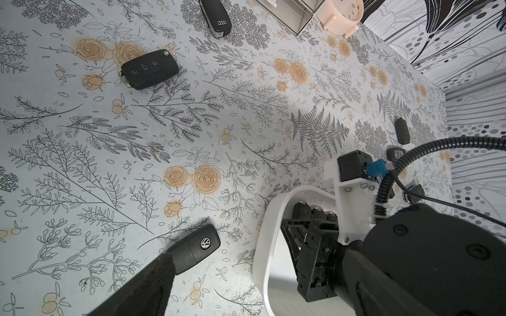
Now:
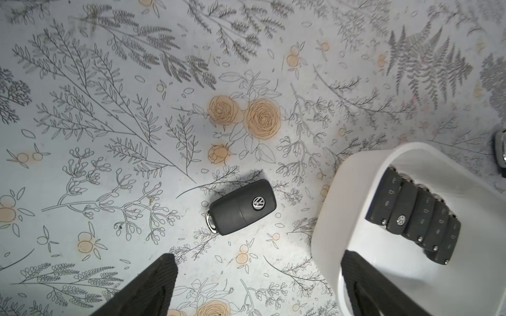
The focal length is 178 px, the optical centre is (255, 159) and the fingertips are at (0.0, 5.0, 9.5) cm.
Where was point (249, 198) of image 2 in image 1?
[197, 240]
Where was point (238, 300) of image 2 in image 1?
out of view
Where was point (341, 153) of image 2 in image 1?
[268, 196]
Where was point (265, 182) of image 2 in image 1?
[211, 226]
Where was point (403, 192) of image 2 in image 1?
[315, 218]
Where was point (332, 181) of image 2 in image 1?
[263, 217]
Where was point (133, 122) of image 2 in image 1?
[103, 193]
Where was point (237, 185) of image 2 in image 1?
[188, 231]
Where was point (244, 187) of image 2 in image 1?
[194, 232]
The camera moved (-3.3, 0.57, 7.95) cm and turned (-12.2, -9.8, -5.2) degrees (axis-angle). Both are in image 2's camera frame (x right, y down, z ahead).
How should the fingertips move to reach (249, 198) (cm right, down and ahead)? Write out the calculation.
Same point in image 1: (197, 240)
Lens distortion: small
With the camera's turn undone = (197, 240) rotated by (12.2, 9.8, 5.2) degrees = (227, 192)
Parallax in x = 227 - 249 = -22 px
Pixels from centre = 227 - 255 = -28 px
Depth = (focal length * move right - pixels from centre * move ahead) / parallax = (178 * (-3.3) - (-28) * 7.95) / (-22) = (-587.4 - (-222.6)) / (-22) = -364.8 / (-22) = 16.6 cm
Right of the camera ≈ -0.6 cm
Down from the camera ≈ 3.4 cm
Offset = (right, down, depth) - fingertips = (-0.6, 3.4, 16.6) - (0.0, 5.0, 9.5) = (-0.6, -1.6, 7.1) cm
Would closing now pinch that exact spot? no
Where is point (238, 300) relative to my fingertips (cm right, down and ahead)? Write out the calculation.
Same point in image 1: out of view, so can't triangulate
Depth ≈ 19.3 cm
Right of the camera ≈ -1.9 cm
Down from the camera ≈ 14.4 cm
Offset = (right, down, depth) - fingertips = (-1.9, 14.4, 19.3) - (0.0, 5.0, 9.5) = (-1.9, 9.4, 9.8) cm
Would closing now pinch that exact spot? no
